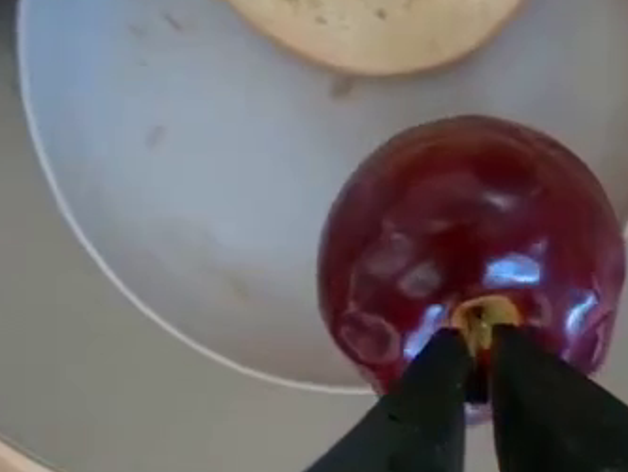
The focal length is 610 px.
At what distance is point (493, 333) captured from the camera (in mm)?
99

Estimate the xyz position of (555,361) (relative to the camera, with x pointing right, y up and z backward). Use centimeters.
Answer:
(3.4, -1.8, -8.1)

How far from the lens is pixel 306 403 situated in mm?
219

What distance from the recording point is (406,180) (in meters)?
0.113

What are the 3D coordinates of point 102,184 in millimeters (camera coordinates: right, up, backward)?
(-67, 17, -211)

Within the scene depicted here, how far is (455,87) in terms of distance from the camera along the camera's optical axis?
173mm

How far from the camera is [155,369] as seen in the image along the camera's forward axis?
234 millimetres

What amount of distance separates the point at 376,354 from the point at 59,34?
14.6 centimetres

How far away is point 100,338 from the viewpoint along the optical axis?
23.8 cm

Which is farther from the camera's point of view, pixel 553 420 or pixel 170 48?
pixel 170 48

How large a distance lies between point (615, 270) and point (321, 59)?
99 millimetres

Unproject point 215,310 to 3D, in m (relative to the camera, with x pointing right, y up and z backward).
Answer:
(-0.032, -0.025, -0.216)

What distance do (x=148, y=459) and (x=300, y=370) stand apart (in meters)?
0.079

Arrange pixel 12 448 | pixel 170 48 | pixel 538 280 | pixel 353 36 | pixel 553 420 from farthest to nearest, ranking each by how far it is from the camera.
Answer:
1. pixel 12 448
2. pixel 170 48
3. pixel 353 36
4. pixel 538 280
5. pixel 553 420

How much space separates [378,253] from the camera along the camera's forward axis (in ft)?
0.368

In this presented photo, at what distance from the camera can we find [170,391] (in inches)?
9.25

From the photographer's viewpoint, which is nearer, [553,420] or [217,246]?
[553,420]

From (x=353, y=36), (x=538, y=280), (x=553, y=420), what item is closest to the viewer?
(x=553, y=420)

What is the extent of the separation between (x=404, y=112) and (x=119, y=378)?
146 mm

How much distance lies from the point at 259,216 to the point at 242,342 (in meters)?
0.046

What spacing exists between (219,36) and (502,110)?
0.087m

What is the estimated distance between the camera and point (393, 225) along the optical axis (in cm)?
11.1

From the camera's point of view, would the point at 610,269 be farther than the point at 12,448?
No
